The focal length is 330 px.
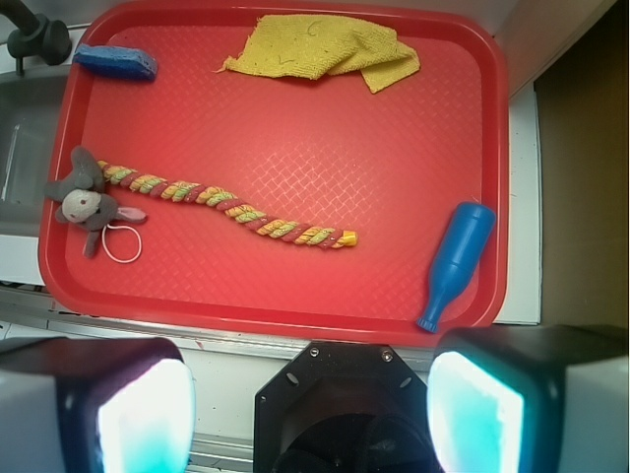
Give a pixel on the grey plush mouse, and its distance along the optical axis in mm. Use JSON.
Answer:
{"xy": [87, 203], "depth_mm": 265}

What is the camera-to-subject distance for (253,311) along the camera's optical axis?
282mm

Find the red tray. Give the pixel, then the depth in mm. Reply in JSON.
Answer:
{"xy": [295, 306], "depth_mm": 284}

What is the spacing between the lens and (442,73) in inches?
11.67

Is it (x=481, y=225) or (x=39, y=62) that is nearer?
(x=481, y=225)

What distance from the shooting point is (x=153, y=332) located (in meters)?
0.288

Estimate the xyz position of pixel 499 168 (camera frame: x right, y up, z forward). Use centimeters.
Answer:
(17.3, 6.3, 27.2)

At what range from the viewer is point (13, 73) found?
12.99 inches

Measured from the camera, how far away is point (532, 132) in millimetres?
288

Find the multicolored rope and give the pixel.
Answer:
[221, 205]

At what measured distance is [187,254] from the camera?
0.293m

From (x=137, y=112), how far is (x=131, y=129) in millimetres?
18

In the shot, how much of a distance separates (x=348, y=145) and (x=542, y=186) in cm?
18.1

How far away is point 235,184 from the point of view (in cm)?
29.7

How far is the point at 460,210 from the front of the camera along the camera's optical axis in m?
0.262

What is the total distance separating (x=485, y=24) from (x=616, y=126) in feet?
0.531

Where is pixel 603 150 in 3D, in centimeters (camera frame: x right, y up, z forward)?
(22.0, 6.6, 21.1)

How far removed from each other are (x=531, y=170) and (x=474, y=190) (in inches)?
2.32

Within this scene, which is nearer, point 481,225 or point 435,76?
point 481,225
